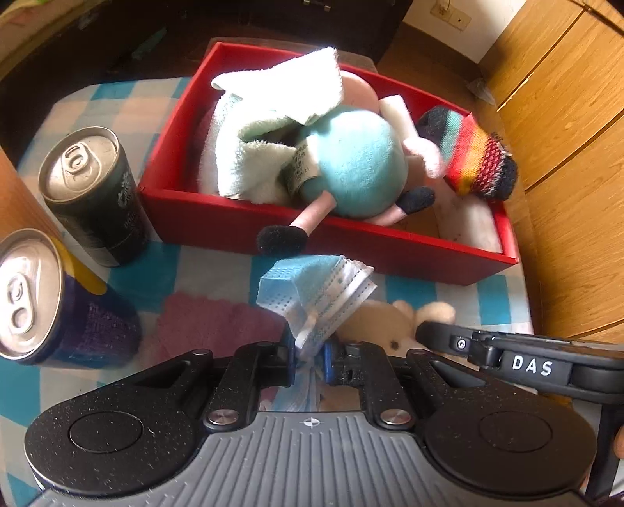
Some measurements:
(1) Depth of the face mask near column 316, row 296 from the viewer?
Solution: 4.5 in
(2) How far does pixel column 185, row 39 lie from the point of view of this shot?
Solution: 25.7 in
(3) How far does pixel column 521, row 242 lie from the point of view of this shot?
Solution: 23.0 in
